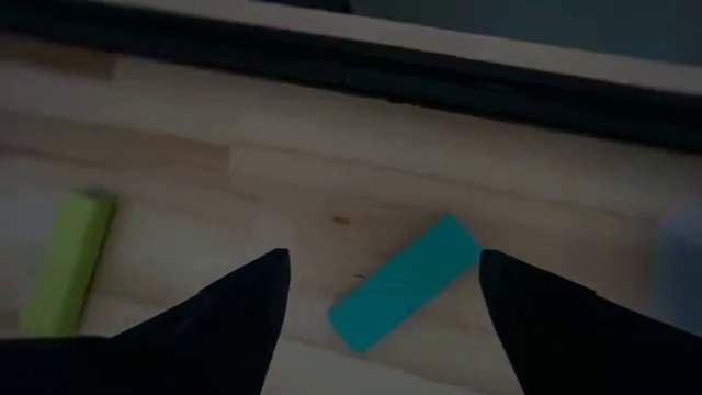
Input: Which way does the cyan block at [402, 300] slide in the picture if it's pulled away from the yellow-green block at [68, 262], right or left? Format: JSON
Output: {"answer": "right"}
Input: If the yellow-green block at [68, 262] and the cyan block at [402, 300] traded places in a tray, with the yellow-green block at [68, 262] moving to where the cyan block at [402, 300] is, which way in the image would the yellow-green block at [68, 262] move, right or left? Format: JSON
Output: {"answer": "right"}
